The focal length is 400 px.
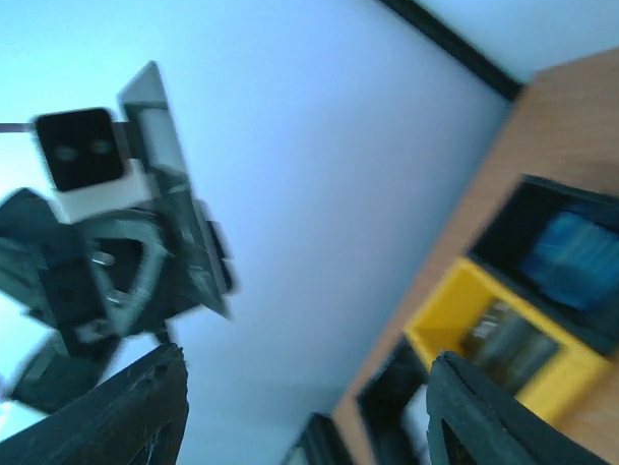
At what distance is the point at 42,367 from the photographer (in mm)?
292

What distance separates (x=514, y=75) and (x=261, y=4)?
1.570ft

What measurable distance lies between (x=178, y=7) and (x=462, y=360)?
69.6cm

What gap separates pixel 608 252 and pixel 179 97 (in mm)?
613

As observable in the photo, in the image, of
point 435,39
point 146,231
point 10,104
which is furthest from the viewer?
point 435,39

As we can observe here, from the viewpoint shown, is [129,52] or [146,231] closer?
[146,231]

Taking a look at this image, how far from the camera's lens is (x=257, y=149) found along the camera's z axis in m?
0.680

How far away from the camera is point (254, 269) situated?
2.344 feet

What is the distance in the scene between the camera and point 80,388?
296mm

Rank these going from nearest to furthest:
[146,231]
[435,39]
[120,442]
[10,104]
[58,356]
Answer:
[120,442] → [146,231] → [58,356] → [10,104] → [435,39]

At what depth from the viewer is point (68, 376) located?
293 mm

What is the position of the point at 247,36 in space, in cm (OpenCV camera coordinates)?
(-10.2, -32.2, 64.5)

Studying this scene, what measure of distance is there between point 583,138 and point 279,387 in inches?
25.23

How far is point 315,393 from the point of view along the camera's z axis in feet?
2.555

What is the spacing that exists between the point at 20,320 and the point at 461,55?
2.850ft

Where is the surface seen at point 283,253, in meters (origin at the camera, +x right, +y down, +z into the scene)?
(-0.048, 0.038, 0.720)

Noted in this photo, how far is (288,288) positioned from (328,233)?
125 mm

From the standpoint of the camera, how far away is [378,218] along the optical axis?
74.6 cm

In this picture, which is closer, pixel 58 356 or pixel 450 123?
pixel 58 356

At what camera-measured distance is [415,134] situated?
0.733 meters

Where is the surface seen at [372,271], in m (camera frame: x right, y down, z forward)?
(0.120, 0.073, 0.760)

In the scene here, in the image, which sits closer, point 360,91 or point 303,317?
point 360,91

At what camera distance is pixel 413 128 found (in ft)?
2.396
